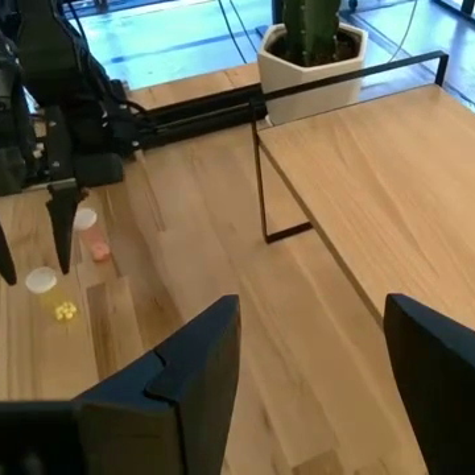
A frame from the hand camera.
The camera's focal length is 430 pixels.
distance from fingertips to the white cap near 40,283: 14.4 in
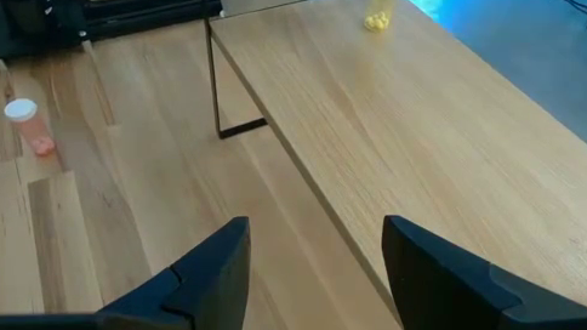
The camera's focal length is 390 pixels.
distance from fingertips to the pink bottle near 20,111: 15.4 in
